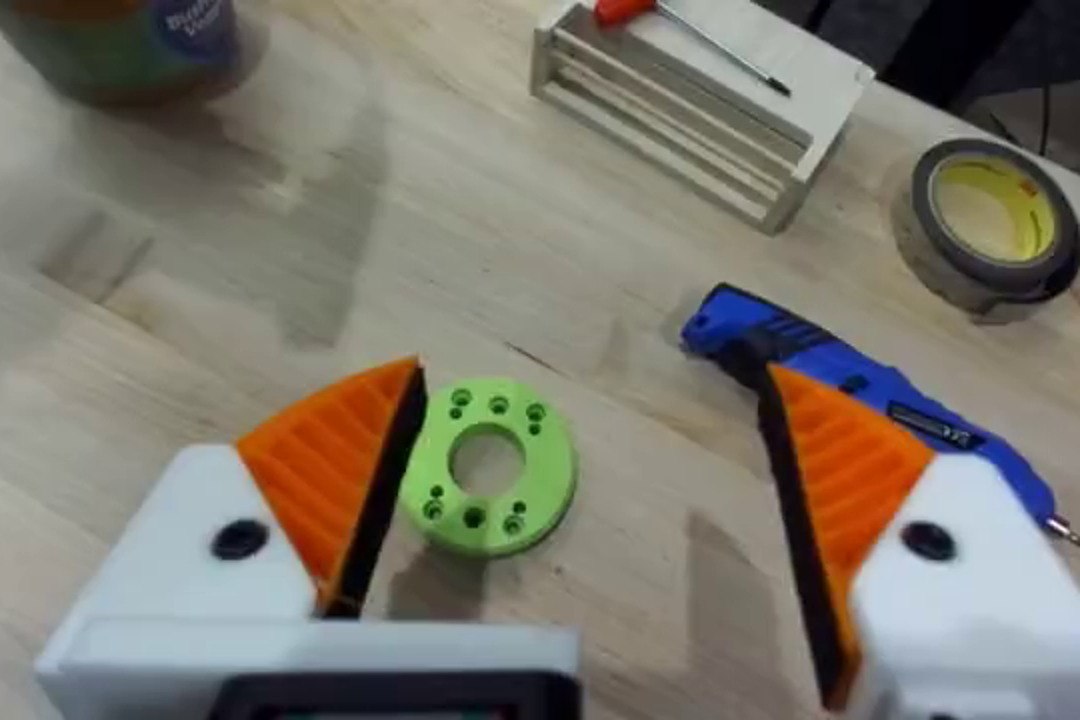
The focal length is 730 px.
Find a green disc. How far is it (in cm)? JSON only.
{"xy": [481, 527], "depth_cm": 34.2}
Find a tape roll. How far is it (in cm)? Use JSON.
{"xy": [987, 223], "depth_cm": 47.6}
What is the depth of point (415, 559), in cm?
35.1
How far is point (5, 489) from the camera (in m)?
0.342
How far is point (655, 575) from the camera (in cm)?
36.1
